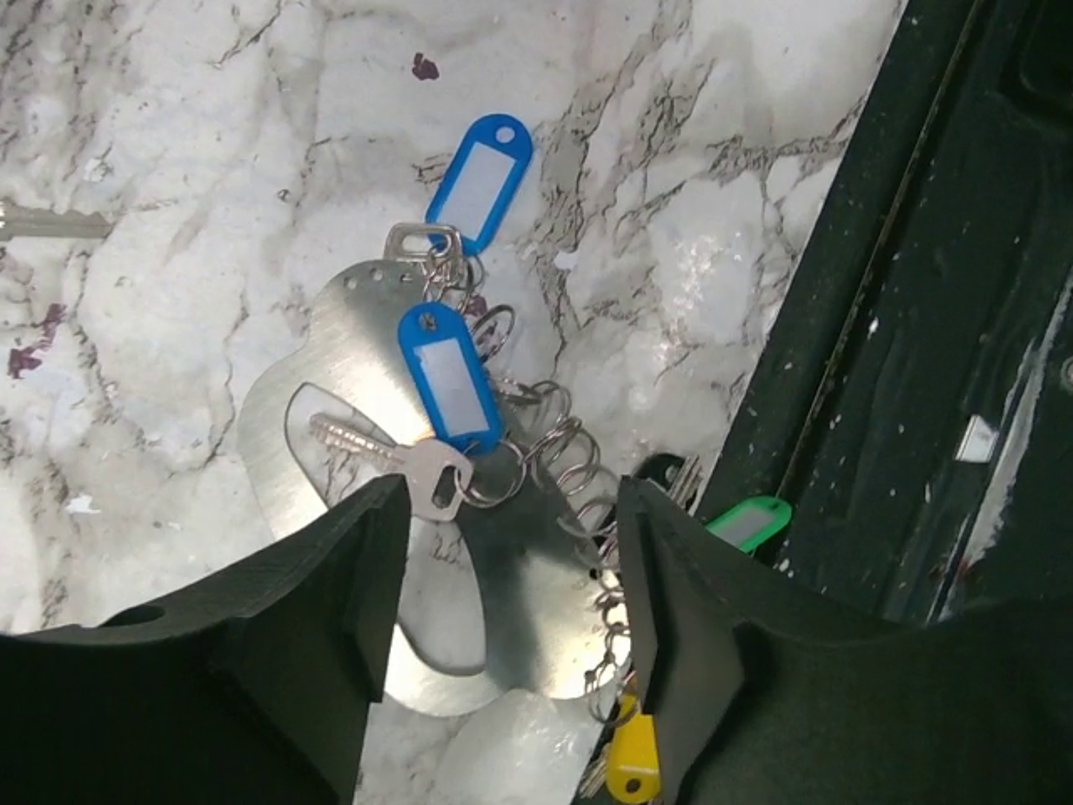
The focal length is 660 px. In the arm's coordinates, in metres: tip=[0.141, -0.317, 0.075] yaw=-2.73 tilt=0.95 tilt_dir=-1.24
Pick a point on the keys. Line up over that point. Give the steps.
Keys: at (371, 441)
Going straight down, the gripper lands at: (499, 483)
Error right in the image ≈ -0.040 m
Error up in the image ≈ 0.013 m
Image right, in the arm's axes = (cos(yaw), sin(yaw)) = (cos(-2.73), sin(-2.73)) = (-0.916, -0.400)
Image up, in the arm's axes = (-sin(yaw), cos(yaw)) = (0.400, -0.916)
Move = error right × image right + error up × image up = -0.040 × (-0.916, -0.400) + 0.013 × (0.400, -0.916) = (0.042, 0.004) m
Target = tip + move = (0.141, -0.317) + (0.042, 0.004) = (0.183, -0.313) m
Length of the move = √(0.042² + 0.004²) = 0.042 m
Lined up before moving (within 0.02 m)? 0.042 ≥ 0.02, so no
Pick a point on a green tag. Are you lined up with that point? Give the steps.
Green tag: at (750, 519)
Going straight down, the gripper lands at: (499, 483)
Error right in the image ≈ 0.084 m
Error up in the image ≈ -0.013 m
Image right, in the arm's axes = (cos(yaw), sin(yaw)) = (cos(-2.73), sin(-2.73)) = (-0.916, -0.400)
Image up, in the arm's axes = (-sin(yaw), cos(yaw)) = (0.400, -0.916)
Move = error right × image right + error up × image up = 0.084 × (-0.916, -0.400) + (-0.013) × (0.400, -0.916) = (-0.082, -0.022) m
Target = tip + move = (0.141, -0.317) + (-0.082, -0.022) = (0.059, -0.339) m
Length of the move = √((-0.082)² + (-0.022)²) = 0.085 m
Lined up (within 0.02 m)? 0.085 ≥ 0.02, so no
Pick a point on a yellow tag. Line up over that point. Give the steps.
Yellow tag: at (631, 768)
Going straight down, the gripper lands at: (499, 483)
Error right in the image ≈ 0.046 m
Error up in the image ≈ -0.097 m
Image right, in the arm's axes = (cos(yaw), sin(yaw)) = (cos(-2.73), sin(-2.73)) = (-0.916, -0.400)
Image up, in the arm's axes = (-sin(yaw), cos(yaw)) = (0.400, -0.916)
Move = error right × image right + error up × image up = 0.046 × (-0.916, -0.400) + (-0.097) × (0.400, -0.916) = (-0.081, 0.070) m
Target = tip + move = (0.141, -0.317) + (-0.081, 0.070) = (0.060, -0.247) m
Length of the move = √((-0.081)² + 0.070²) = 0.107 m
Lined up before moving (within 0.02 m)? 0.107 ≥ 0.02, so no
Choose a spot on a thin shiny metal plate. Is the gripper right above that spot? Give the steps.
Thin shiny metal plate: at (302, 369)
Going straight down, the gripper lands at: (499, 483)
Error right in the image ≈ -0.061 m
Error up in the image ≈ 0.035 m
Image right, in the arm's axes = (cos(yaw), sin(yaw)) = (cos(-2.73), sin(-2.73)) = (-0.916, -0.400)
Image up, in the arm's axes = (-sin(yaw), cos(yaw)) = (0.400, -0.916)
Move = error right × image right + error up × image up = -0.061 × (-0.916, -0.400) + 0.035 × (0.400, -0.916) = (0.070, -0.008) m
Target = tip + move = (0.141, -0.317) + (0.070, -0.008) = (0.211, -0.325) m
Length of the move = √(0.070² + (-0.008)²) = 0.070 m
Lined up (within 0.02 m)? 0.070 ≥ 0.02, so no
